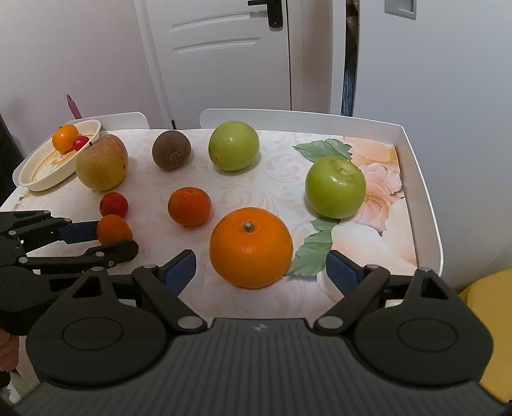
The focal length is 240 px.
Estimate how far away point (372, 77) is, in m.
0.278
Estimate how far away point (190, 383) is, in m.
0.036
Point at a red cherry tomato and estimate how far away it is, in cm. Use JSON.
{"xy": [112, 203], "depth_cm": 21.2}
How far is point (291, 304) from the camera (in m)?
0.154
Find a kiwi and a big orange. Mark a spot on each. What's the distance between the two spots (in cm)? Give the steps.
Kiwi: pixel (171, 146), depth ≈ 26.0 cm
Big orange: pixel (251, 246), depth ≈ 14.6 cm
Offset in the image plane ≈ 13.2 cm
Depth offset = 26.0 - 14.6 = 11.4 cm
Straight-line distance = √(offset in the image plane² + depth offset²) = √(13.2² + 11.4²) = 17.4 cm
